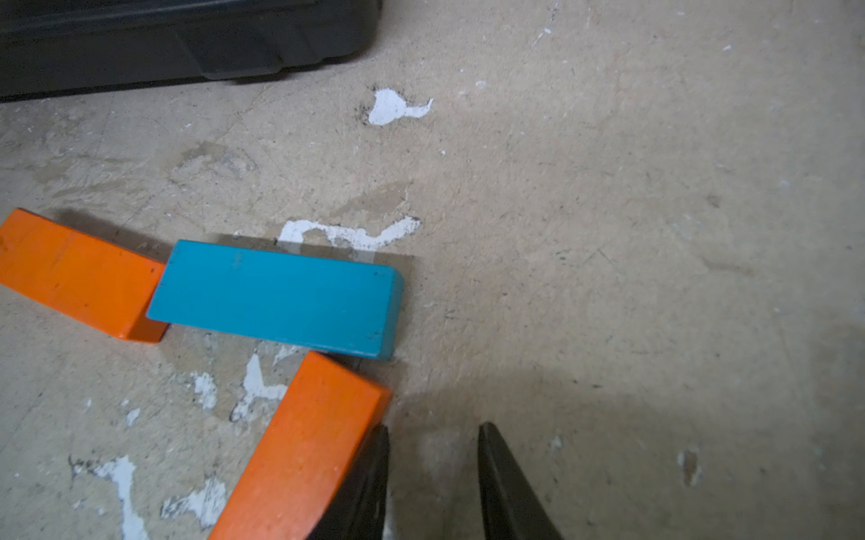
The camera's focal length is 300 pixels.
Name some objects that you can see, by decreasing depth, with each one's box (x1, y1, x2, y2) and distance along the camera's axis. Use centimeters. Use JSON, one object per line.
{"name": "blue block", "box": [147, 240, 404, 360], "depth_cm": 10.2}
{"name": "orange block", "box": [209, 352, 391, 540], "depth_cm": 9.1}

